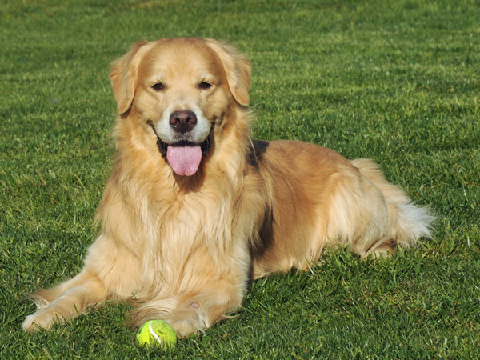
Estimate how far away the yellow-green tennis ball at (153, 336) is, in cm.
315.6
